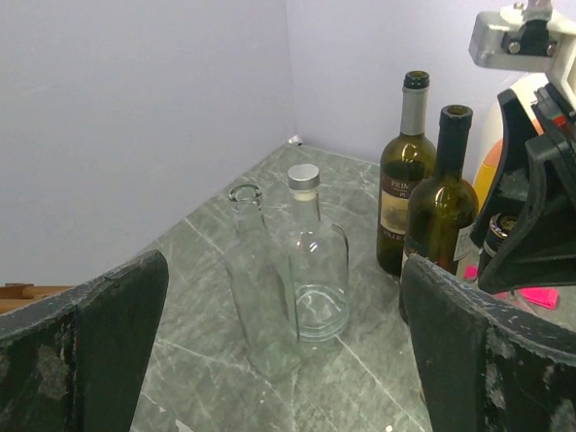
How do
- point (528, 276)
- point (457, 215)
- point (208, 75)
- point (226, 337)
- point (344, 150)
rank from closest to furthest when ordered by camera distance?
1. point (528, 276)
2. point (457, 215)
3. point (226, 337)
4. point (208, 75)
5. point (344, 150)

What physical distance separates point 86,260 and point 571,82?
649 millimetres

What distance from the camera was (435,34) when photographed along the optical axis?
2.323ft

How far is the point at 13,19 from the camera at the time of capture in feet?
1.596

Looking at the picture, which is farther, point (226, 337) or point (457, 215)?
point (226, 337)

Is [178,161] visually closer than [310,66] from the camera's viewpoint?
Yes

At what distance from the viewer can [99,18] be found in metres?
0.565

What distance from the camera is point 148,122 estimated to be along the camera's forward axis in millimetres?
671

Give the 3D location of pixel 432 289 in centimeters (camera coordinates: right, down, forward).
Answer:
(4.1, 2.1, 11.7)

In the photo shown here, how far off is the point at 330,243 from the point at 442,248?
12.3 centimetres

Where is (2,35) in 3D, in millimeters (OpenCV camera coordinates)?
(-327, -207, 483)

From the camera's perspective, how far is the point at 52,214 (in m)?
0.588

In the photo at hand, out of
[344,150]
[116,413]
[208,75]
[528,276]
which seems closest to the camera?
[116,413]

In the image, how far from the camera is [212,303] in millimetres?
613

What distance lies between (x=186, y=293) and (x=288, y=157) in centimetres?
41.1

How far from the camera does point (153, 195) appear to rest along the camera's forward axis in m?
0.720

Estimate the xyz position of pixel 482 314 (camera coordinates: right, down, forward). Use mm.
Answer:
(43, 22, 91)

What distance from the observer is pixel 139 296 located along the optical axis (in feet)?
0.399

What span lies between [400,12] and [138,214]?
0.571 meters

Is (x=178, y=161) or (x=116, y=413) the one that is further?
(x=178, y=161)

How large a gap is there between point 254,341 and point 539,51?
392 mm

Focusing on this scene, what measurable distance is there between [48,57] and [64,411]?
0.566m

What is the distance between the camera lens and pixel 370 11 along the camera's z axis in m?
0.753
